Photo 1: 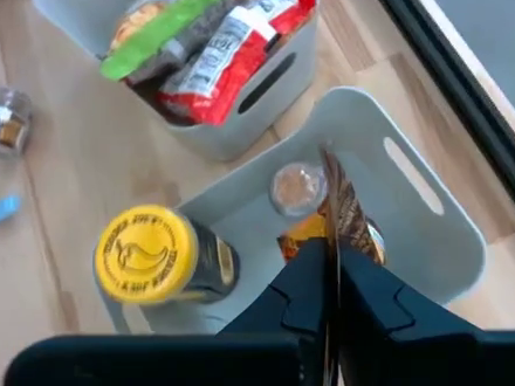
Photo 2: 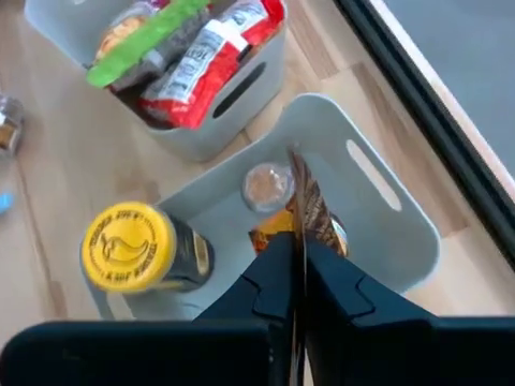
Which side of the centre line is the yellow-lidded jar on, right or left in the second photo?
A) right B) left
B
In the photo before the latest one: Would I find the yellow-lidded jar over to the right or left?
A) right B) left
B
